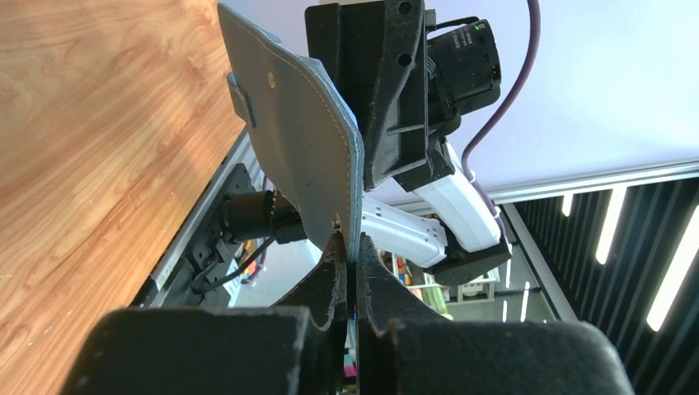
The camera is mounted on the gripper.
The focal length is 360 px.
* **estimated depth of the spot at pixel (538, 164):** 76.3cm
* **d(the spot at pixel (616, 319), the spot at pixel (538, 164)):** 362.2cm
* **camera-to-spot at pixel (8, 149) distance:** 22.2cm
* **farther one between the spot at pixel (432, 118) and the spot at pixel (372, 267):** The spot at pixel (432, 118)
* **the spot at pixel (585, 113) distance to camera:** 69.0cm
